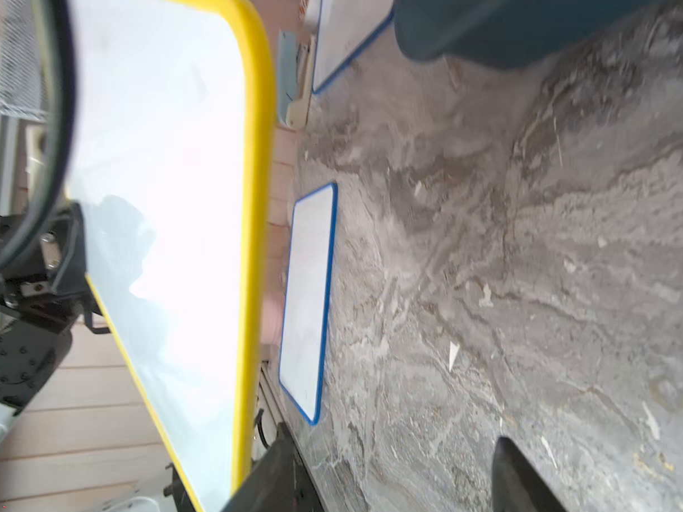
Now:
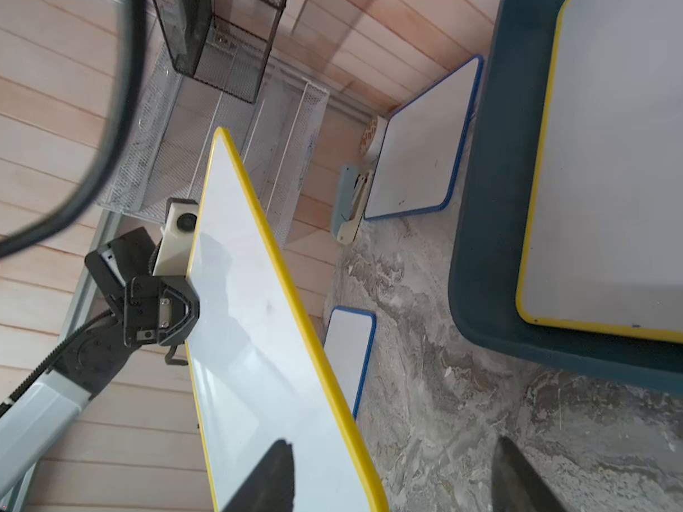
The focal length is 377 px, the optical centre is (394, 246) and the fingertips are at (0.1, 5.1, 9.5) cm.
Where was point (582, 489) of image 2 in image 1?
[599, 215]
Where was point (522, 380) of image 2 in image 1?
[506, 140]
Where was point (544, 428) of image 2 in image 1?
[540, 176]
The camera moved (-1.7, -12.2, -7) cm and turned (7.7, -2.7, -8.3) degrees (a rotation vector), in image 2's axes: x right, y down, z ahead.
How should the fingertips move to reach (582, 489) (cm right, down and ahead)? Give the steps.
Same point in image 1: (599, 215)
Lens distortion: small, but non-square pixels can throw off triangulation
Depth ≈ 24.5 cm
Right of the camera ≈ 12.3 cm
Down from the camera ≈ 14.8 cm
From the fingertips = (right, down, depth) − fingertips = (12.3, 14.8, 24.5) − (0.1, 5.1, 9.5) = (12.2, 9.7, 15.0) cm
If I closed now, would that point be between the fingertips? no
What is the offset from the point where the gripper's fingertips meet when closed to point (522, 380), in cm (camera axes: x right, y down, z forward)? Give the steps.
Same point in image 1: (506, 140)
Lens distortion: small, but non-square pixels can throw off triangulation
Depth ≈ 31.2 cm
Right of the camera ≈ 10.6 cm
Down from the camera ≈ 10.4 cm
From the fingertips = (right, down, depth) − fingertips = (10.6, 10.4, 31.2) − (0.1, 5.1, 9.5) = (10.5, 5.3, 21.7) cm
If I closed now, would that point be between the fingertips? no
